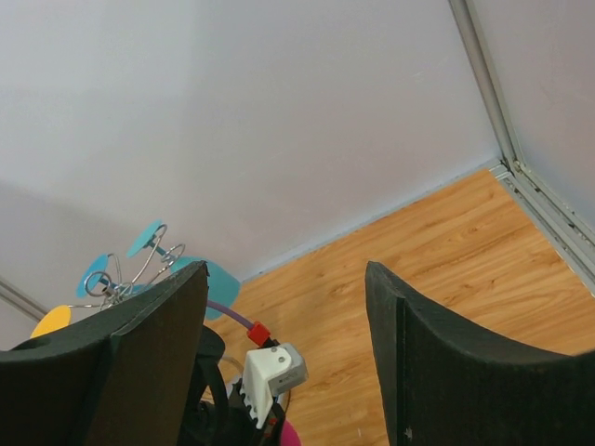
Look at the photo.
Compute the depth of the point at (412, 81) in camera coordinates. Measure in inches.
Its depth is about 29.1in.

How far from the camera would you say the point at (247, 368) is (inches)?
15.7in, roughly.

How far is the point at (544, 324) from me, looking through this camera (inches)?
The camera is 20.7in from the point at (544, 324).

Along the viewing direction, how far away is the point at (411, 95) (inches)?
Depth: 29.7in.

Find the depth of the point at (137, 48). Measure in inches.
27.6in or so.

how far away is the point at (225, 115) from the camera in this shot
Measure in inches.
That's 30.5in.

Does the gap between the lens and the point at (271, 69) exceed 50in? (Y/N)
N

